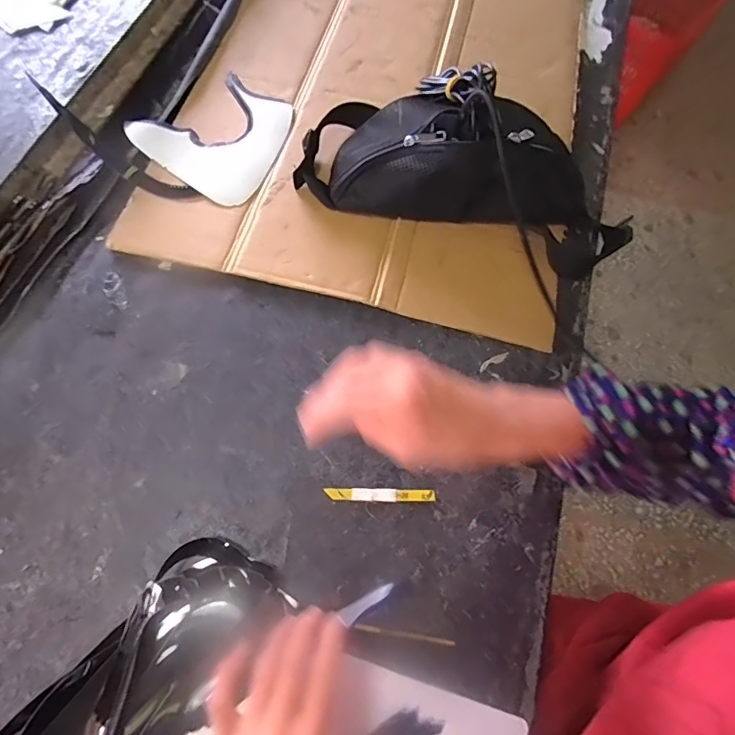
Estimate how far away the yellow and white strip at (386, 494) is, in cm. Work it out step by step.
Opposite edges: (325, 494), (435, 496)
True span ≈ 9.6 cm
Span in pixels = √((435 − 325)² + (496 − 494)²) = 110 px
Focal length ≈ 450 px
Depth = focal length × true span ÷ span in pixels = 450 × 9.6 ÷ 110 = 39.3 cm
